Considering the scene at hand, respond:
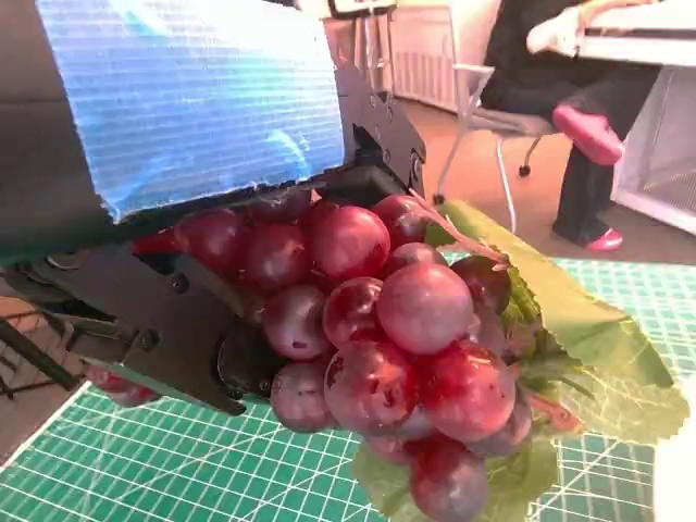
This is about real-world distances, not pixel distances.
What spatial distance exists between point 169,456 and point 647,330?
0.30 m

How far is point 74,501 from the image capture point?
220 mm

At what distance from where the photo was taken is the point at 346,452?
224 millimetres

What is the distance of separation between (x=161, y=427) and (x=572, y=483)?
0.22m

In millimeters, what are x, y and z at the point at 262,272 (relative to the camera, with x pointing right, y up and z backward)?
(-20, -2, -101)

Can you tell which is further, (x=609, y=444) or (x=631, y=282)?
(x=631, y=282)

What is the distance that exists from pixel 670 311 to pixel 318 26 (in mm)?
319

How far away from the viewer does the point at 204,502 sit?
8.27 inches

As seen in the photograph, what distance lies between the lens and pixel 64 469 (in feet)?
0.78

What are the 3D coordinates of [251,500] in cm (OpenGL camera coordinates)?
(-4.7, -11.6, -20.8)

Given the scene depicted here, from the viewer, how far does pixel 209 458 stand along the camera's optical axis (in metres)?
0.23

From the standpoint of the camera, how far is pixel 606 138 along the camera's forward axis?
185.7cm

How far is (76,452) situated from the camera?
24.6cm

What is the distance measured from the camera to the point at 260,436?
23.9 cm

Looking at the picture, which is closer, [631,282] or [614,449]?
[614,449]

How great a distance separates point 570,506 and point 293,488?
5.08 inches

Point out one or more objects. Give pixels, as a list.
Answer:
- grapes [381, 337]
